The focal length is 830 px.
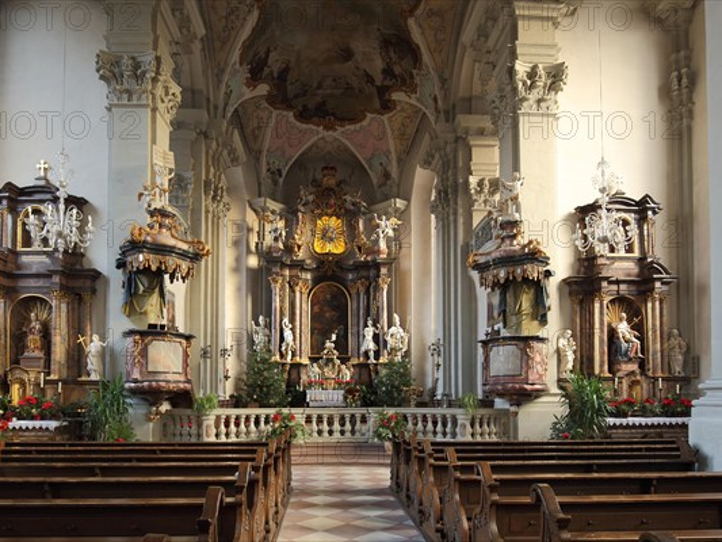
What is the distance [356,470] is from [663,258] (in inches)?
244

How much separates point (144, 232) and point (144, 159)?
1364 millimetres

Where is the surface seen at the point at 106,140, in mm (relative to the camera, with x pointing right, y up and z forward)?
(-4056, 2081, 13178)

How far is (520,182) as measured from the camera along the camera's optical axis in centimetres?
1233

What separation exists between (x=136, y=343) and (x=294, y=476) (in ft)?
9.71

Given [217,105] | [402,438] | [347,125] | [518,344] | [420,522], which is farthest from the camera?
[347,125]

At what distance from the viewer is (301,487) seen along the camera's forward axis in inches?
417

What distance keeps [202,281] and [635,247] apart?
28.3ft

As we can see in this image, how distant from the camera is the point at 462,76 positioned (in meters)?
18.1

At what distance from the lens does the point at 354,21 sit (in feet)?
68.5

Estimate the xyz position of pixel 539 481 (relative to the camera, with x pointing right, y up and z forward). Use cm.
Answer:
(117, -137, 540)

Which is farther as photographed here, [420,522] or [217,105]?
[217,105]

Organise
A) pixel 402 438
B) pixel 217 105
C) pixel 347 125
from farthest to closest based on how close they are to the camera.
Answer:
pixel 347 125 → pixel 217 105 → pixel 402 438

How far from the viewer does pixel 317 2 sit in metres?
20.3

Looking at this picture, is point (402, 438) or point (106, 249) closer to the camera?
point (402, 438)

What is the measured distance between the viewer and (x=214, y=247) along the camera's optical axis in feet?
65.2

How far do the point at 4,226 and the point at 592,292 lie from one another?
9.32 m

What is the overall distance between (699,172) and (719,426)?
849 cm

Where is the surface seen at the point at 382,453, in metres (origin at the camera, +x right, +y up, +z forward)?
(0.36, -3.05, 13.84)

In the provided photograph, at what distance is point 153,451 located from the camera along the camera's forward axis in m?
8.20

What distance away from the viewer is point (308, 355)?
26152 mm

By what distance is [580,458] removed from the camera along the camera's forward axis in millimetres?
7220

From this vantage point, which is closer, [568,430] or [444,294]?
[568,430]
